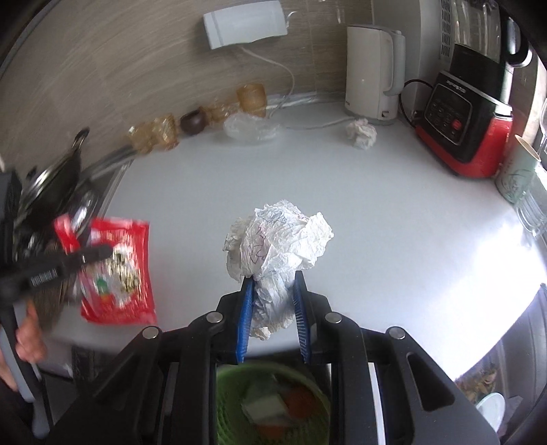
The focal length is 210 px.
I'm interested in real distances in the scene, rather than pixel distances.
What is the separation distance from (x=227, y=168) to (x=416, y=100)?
1.631 feet

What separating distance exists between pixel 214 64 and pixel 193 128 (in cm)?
18.8

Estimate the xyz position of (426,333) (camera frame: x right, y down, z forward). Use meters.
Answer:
(0.175, 0.122, 0.168)

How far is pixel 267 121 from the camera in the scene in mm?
441

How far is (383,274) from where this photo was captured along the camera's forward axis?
0.737 feet

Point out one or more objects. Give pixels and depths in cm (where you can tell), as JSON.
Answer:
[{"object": "dark small bowl", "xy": [193, 121], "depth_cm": 48.1}, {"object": "green bin", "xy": [274, 404]}, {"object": "lid", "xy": [44, 181]}, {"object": "mug", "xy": [516, 177]}, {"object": "red-black blender", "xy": [468, 116]}, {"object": "white kettle", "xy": [373, 71], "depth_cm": 33.3}]

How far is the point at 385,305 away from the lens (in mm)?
201

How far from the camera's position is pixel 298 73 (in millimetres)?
478

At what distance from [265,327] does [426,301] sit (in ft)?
0.666

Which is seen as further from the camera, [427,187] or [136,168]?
[136,168]

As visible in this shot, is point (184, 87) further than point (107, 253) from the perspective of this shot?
Yes

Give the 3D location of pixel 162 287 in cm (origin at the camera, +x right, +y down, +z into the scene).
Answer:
(-15.3, 8.5, 25.7)

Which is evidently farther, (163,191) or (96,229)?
(163,191)

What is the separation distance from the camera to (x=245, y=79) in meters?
0.474

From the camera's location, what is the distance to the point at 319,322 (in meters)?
0.074

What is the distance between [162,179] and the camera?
418 millimetres

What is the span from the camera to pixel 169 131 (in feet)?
1.520

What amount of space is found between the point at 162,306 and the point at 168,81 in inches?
21.73
